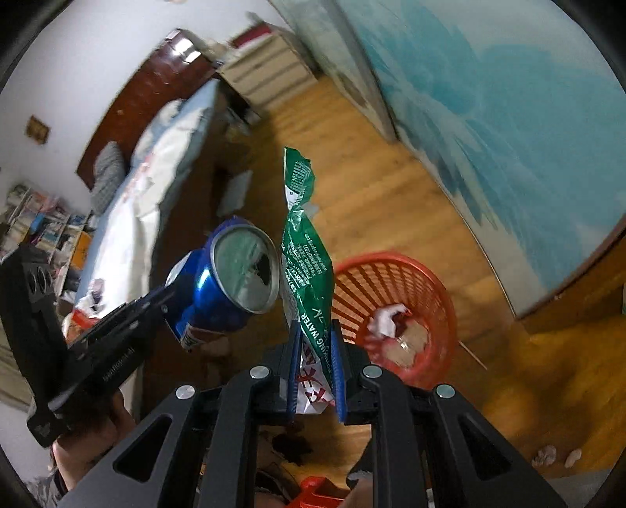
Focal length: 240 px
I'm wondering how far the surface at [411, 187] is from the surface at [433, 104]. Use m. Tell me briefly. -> The distance is about 0.354 m.
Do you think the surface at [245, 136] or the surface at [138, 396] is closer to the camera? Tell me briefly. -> The surface at [138, 396] is in front.
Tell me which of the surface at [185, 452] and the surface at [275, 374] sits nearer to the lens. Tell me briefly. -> The surface at [185, 452] is in front.
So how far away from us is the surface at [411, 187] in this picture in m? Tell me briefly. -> Estimated at 0.696 m.
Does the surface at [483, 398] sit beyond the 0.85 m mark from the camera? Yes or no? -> No.
